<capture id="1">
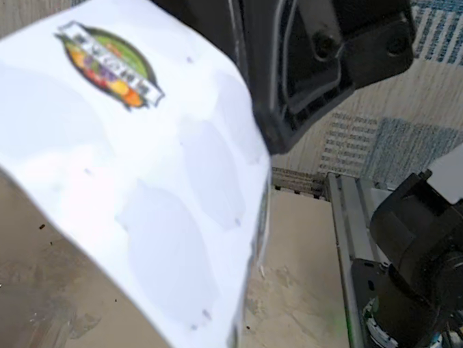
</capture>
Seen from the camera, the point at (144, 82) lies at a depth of 9.2 cm.
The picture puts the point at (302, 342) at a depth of 44.3 cm.
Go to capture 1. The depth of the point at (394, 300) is 43.2 cm.
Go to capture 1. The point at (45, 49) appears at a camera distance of 8.0 cm.
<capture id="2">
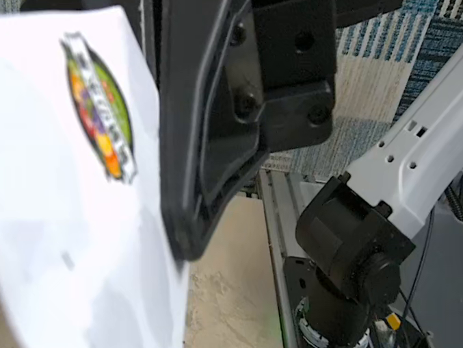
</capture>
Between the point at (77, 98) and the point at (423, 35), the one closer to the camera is the point at (77, 98).
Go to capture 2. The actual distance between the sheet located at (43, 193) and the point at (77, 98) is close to 1.9 cm.
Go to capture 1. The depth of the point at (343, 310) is 49.2 cm.
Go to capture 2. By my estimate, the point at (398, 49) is 67.5 cm from the camera.
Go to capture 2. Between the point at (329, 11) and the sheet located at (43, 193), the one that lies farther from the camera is the point at (329, 11).
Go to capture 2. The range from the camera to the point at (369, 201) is 38.6 cm.
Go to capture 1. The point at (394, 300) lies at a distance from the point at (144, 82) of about 39.7 cm.
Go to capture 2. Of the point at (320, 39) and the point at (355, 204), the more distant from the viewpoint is the point at (355, 204).
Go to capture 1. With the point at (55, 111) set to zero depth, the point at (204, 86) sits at 3.7 cm.
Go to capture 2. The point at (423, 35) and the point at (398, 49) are 3.4 cm apart.
